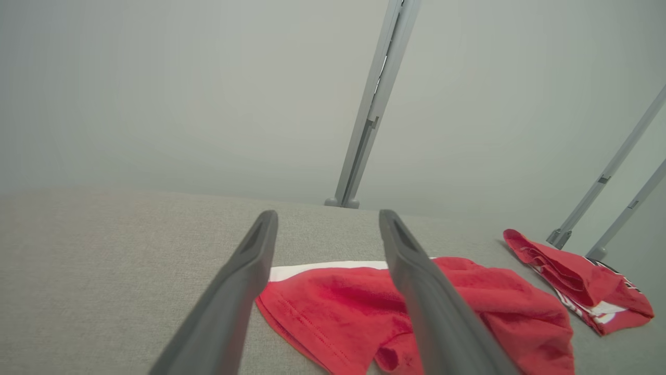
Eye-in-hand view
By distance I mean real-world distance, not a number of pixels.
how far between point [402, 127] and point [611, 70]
69.5 centimeters
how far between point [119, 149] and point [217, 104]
24.0 centimeters
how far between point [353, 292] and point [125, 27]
58.8 centimeters
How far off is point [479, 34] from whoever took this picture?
64.5 centimeters
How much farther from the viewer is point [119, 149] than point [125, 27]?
11.3 centimeters
